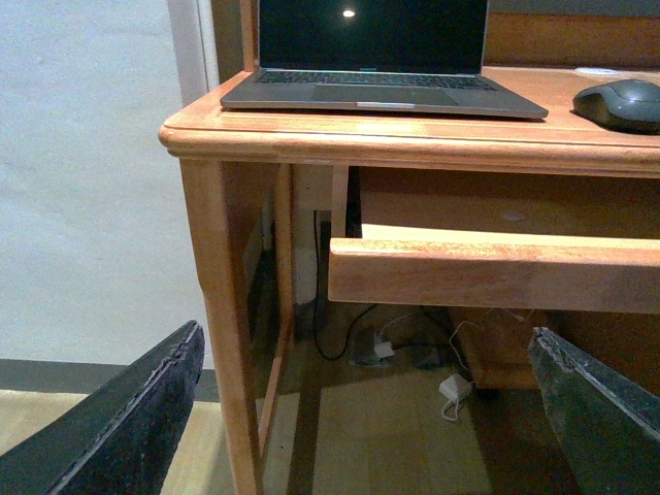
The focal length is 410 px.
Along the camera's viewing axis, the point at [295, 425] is 939 millimetres out.
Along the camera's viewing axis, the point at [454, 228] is 365 millimetres out.
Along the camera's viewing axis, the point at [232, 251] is 412 millimetres out.
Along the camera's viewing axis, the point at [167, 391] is 81 millimetres out.
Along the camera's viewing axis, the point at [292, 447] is 892 millimetres out.
